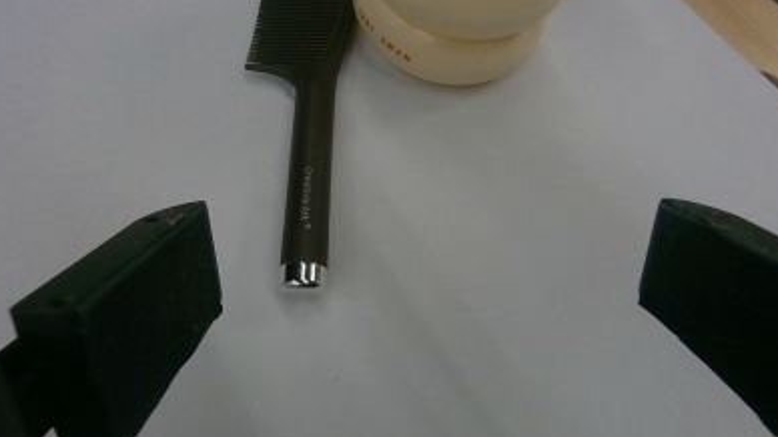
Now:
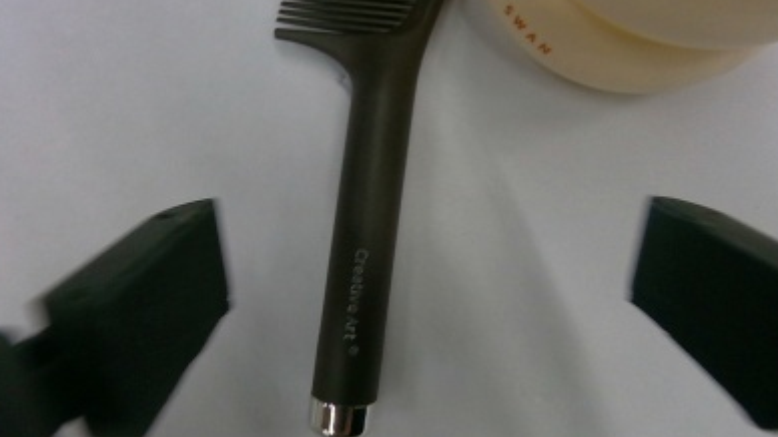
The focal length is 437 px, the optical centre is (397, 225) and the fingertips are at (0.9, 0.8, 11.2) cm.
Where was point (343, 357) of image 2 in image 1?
[301, 231]
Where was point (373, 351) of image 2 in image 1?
[322, 228]
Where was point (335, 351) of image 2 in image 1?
[295, 229]
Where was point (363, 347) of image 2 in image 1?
[315, 225]
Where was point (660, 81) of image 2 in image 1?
[481, 69]
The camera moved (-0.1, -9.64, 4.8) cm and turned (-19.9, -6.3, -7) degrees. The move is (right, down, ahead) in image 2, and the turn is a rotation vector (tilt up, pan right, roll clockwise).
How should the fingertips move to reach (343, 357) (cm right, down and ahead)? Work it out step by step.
In image 1: (301, 231)
Lens distortion: small
Without the rotation = (301, 231) rotated by (19.9, 6.3, 7) degrees = (356, 65)
Parallax in y = 65 − 357 = -292 px
Pixels from centre = 65 − 225 = -160 px
Depth = (focal length × move down − pixels from centre × move ahead) / parallax = (437 × (-9.64) − (-160) × 4.8) / (-292) = (-4212.68 − (-768)) / (-292) = -3444.68 / (-292) = 11.8 cm
Right of the camera = (x − centre x) × depth / focal length = (343 − 397) × 11.8 / 437 = -1.5 cm
Down from the camera = (y − centre y) × depth / focal length = (357 − 225) × 11.8 / 437 = 3.6 cm
From the fingertips = (right, down, depth) − fingertips = (-1.5, 3.6, 11.8) − (0.9, 0.8, 11.2) = (-2.4, 2.8, 0.6) cm
Between the fingers? no
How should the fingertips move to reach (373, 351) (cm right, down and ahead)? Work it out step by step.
In image 1: (322, 228)
Lens distortion: small
Without the rotation = (322, 228) rotated by (19.9, 6.3, 7) degrees = (378, 65)
Parallax in y = 65 − 351 = -286 px
Pixels from centre = 65 − 225 = -160 px
Depth = (focal length × move down − pixels from centre × move ahead) / parallax = (437 × (-9.64) − (-160) × 4.8) / (-286) = (-4212.68 − (-768)) / (-286) = -3444.68 / (-286) = 12.0 cm
Right of the camera = (x − centre x) × depth / focal length = (373 − 397) × 12.0 / 437 = -0.7 cm
Down from the camera = (y − centre y) × depth / focal length = (351 − 225) × 12.0 / 437 = 3.5 cm
From the fingertips = (right, down, depth) − fingertips = (-0.7, 3.5, 12.0) − (0.9, 0.8, 11.2) = (-1.6, 2.7, 0.8) cm
Between the fingers? no
